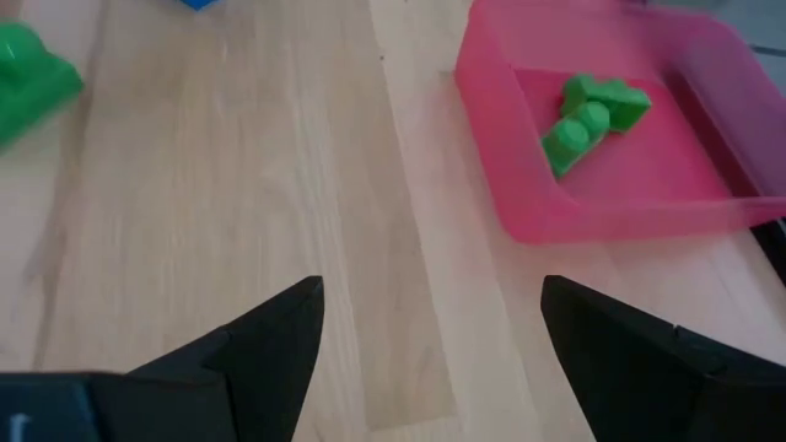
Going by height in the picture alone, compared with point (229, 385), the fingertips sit higher.
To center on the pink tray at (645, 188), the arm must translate right.
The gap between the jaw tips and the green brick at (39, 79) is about 23.3 cm.
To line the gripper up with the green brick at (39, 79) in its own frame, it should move 19.2 cm to the left and 5.4 cm up.
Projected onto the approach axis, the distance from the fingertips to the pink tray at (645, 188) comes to 20.9 cm.
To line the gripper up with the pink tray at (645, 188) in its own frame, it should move 18.9 cm to the right and 2.9 cm down.
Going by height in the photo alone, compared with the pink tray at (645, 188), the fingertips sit lower.
